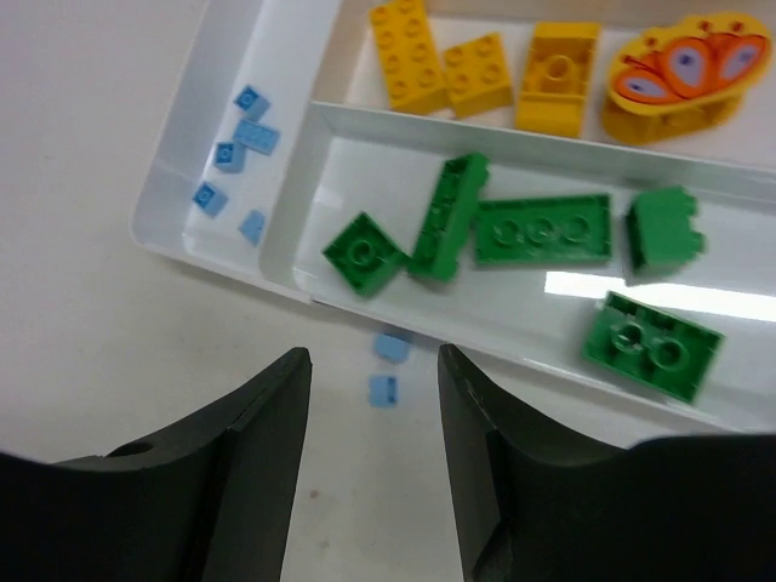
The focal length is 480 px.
Is the green brick near <650, 346> down or up from the white tray near <348, 157> as it appears in the image? down
The green brick near <650, 346> narrower than 3 inches? yes
In the picture, is the white tray near <348, 157> further left or further right than the green brick near <650, 346>? left
